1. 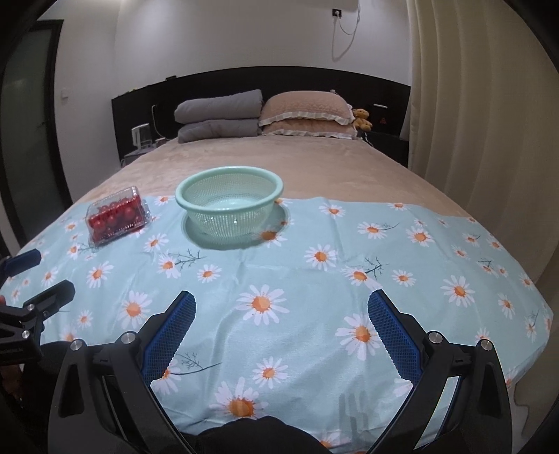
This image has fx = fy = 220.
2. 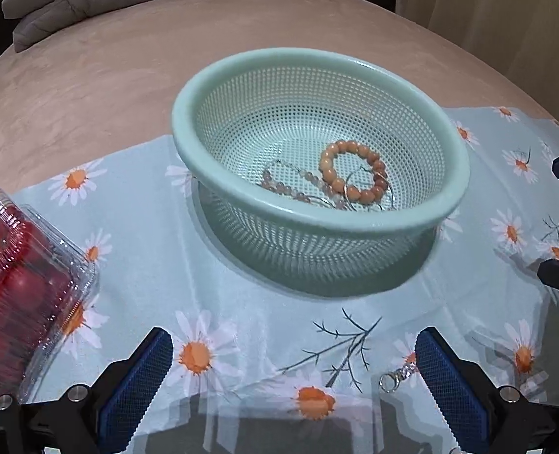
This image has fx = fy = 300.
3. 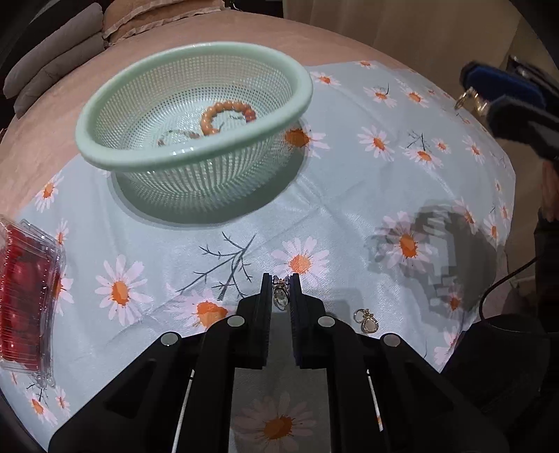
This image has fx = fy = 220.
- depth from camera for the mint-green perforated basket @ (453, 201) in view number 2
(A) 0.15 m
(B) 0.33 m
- A
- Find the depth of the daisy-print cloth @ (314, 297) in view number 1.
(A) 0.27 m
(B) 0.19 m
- A
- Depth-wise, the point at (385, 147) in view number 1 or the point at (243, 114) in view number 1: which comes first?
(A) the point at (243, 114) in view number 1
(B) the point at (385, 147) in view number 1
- A
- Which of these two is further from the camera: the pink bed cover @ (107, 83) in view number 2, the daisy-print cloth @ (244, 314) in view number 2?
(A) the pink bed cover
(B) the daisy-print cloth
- A
